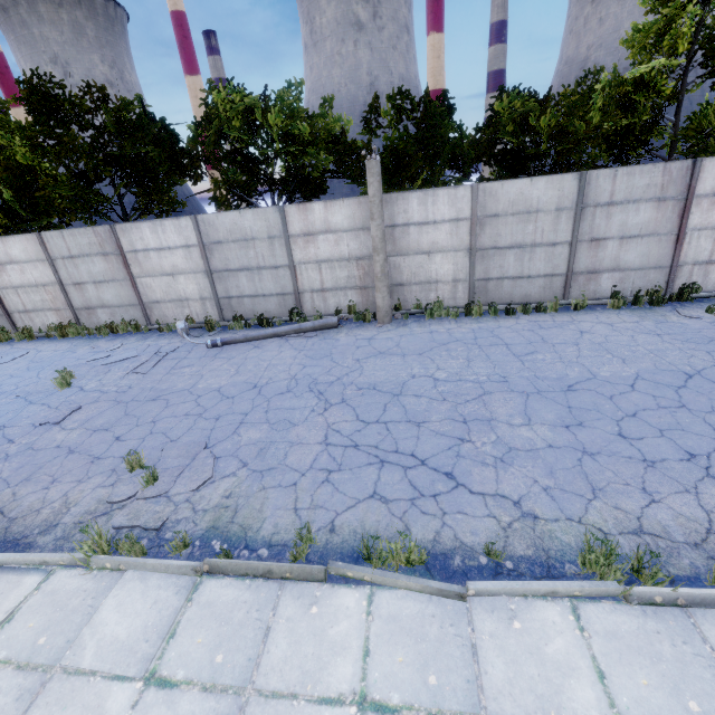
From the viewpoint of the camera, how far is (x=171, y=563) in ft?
13.9

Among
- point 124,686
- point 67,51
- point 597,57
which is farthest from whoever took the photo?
point 67,51

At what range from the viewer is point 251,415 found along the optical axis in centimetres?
730

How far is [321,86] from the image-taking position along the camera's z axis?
216 ft

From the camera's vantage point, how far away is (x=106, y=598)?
13.3 ft

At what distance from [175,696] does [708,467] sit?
681 centimetres

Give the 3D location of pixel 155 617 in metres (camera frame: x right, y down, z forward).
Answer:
(-2.14, 2.76, 3.80)

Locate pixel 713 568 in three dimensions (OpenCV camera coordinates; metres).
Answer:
(3.59, 2.12, 3.61)

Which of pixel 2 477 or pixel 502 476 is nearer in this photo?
pixel 502 476

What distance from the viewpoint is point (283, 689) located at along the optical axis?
3.15 meters

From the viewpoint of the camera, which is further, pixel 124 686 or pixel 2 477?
pixel 2 477

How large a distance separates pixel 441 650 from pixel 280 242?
11.2 meters

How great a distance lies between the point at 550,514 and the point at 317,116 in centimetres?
1943

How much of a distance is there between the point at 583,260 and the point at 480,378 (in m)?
6.33

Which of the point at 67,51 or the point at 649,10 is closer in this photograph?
the point at 649,10

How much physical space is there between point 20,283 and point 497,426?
17552mm

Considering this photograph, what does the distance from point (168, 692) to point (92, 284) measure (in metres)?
14.2

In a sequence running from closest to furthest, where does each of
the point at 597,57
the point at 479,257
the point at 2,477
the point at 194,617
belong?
the point at 194,617 < the point at 2,477 < the point at 479,257 < the point at 597,57

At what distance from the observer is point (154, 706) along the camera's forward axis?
3141 mm

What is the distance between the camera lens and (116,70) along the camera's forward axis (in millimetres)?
74875

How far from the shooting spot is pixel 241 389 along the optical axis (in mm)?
8359

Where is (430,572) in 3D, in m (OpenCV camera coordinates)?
(0.81, 2.39, 3.97)

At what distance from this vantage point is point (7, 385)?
999 centimetres
